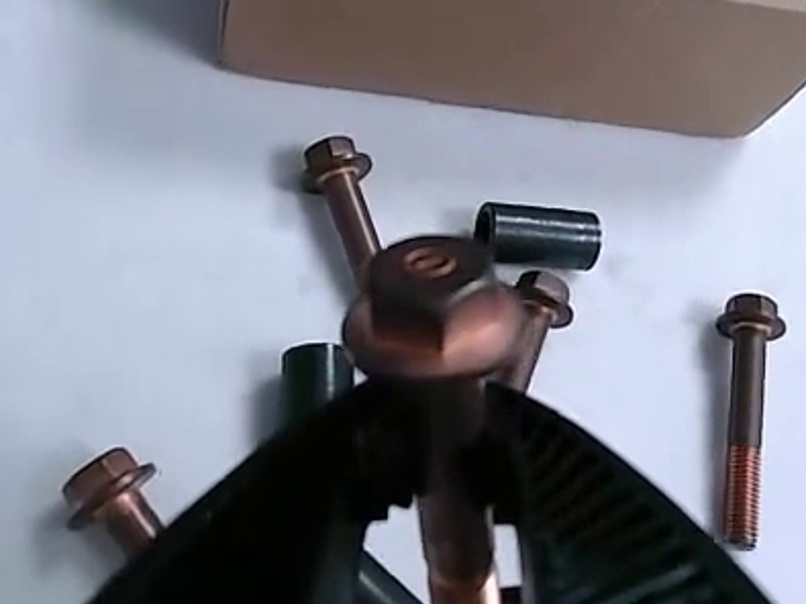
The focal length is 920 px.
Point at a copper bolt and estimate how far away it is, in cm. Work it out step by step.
Pixel: (751, 321)
Endpoints: (750, 294), (750, 547)
Size in the image = 547 - 294 = 253 px
Real size ≈ 7.2 cm
Distance = focal length × real size / size in the image = 920 × 7.2 / 253 = 26.2 cm
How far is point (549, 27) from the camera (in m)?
0.262
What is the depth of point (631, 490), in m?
0.103
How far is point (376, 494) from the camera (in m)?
0.112
